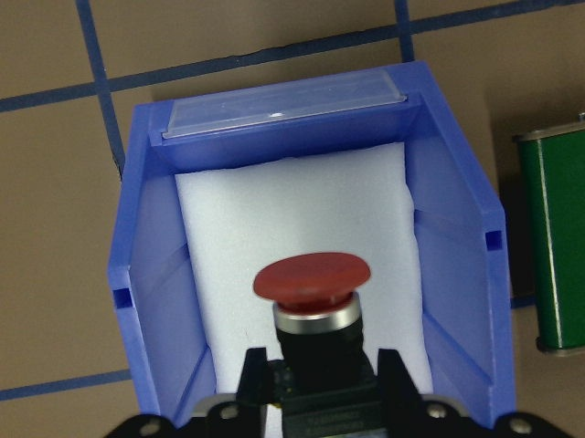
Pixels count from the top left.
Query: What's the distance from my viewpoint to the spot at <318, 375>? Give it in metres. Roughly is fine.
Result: It's about 0.14 metres away.
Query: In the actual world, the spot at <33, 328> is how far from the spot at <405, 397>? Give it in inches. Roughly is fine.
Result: Around 14 inches.
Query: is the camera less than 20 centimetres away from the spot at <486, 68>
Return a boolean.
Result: False
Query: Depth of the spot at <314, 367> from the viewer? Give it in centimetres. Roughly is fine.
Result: 14 centimetres, roughly.
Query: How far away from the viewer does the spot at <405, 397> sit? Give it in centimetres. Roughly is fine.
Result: Looks like 12 centimetres.
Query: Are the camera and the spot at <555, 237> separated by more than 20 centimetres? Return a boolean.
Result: True
